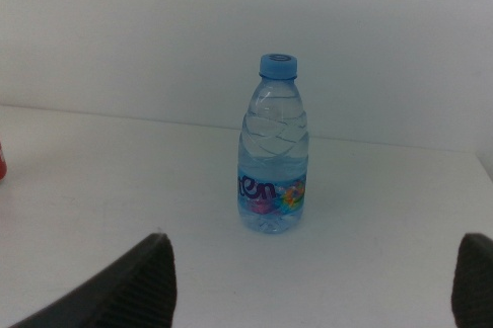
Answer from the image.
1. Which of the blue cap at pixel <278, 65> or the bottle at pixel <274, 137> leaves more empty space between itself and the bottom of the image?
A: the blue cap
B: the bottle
A: the blue cap
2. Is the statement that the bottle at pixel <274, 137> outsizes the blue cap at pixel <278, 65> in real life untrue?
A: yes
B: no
B: no
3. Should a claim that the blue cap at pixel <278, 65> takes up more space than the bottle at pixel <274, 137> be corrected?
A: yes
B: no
A: yes
